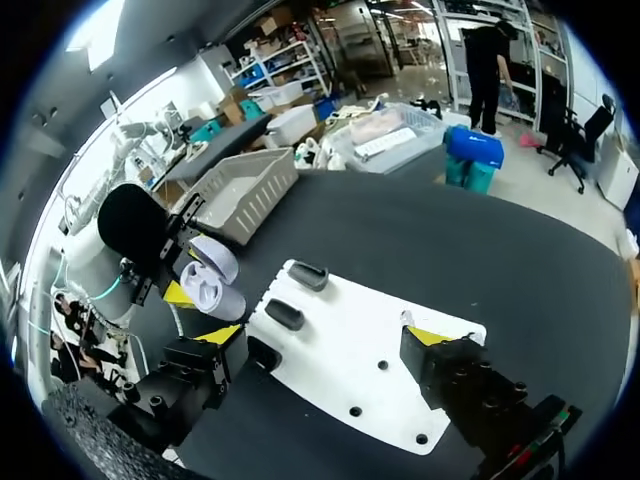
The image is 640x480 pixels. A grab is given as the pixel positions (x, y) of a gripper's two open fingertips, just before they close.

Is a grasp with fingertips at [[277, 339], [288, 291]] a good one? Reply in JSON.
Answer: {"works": true}

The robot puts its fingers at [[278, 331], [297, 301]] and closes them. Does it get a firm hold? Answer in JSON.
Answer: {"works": true}

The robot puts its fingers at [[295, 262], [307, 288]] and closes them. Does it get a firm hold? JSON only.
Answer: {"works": false, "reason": "finger_hits_object"}

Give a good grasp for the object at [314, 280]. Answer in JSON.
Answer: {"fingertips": [[302, 295], [322, 266]]}

